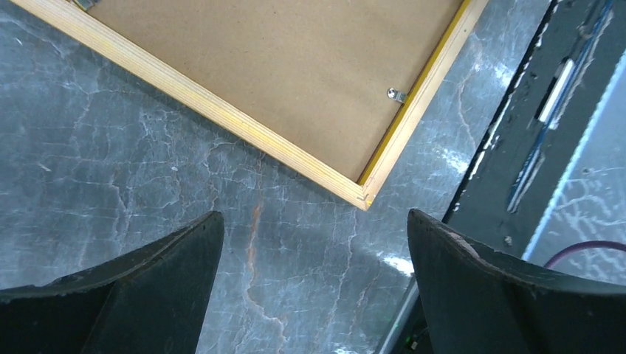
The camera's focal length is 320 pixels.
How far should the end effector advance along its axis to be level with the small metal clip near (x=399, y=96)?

5.0 inches

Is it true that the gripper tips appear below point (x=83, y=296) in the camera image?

no

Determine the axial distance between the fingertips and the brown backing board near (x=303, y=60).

4.9 inches

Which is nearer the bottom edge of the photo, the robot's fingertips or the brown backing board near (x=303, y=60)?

the robot's fingertips

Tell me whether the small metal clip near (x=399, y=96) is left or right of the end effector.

right

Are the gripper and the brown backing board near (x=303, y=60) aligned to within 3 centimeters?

yes

